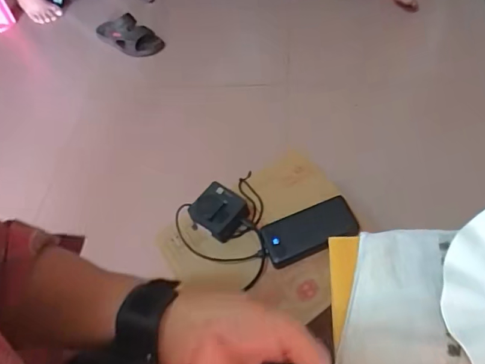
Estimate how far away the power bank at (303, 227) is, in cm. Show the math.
Opposite edges: (265, 250), (354, 214)
True span ≈ 16.1 cm
Apparent span = √((354 − 265)² + (250 − 214)²) = 96 px
Focal length ≈ 420 px
Depth = focal length × true span ÷ apparent span = 420 × 16.1 ÷ 96 = 70.4 cm
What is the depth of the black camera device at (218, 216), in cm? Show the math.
Opposite edges: (198, 196), (244, 229)
True span ≈ 9.7 cm
Apparent span = √((244 − 198)² + (229 − 196)²) = 57 px
Depth = focal length × true span ÷ apparent span = 420 × 9.7 ÷ 57 = 71.5 cm
